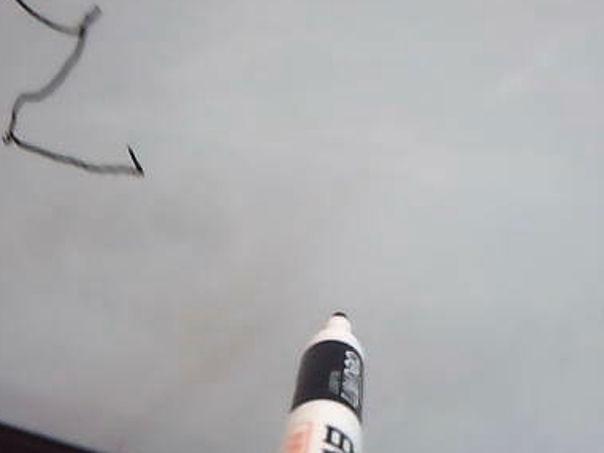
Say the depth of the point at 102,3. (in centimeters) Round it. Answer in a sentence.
The z-distance from the camera to the point at 102,3 is 32 cm.
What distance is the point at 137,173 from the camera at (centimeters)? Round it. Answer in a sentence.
In camera coordinates, the point at 137,173 has a depth of 35 cm.
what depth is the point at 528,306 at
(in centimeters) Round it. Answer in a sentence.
From the lens, the point at 528,306 is about 30 cm away.
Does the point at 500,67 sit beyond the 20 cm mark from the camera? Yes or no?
Yes
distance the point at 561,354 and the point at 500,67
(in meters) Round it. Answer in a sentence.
The point at 561,354 and the point at 500,67 sit about 0.13 m from each other.
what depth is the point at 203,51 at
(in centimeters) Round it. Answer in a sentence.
From the viewpoint of this photo, the point at 203,51 is 31 cm away.
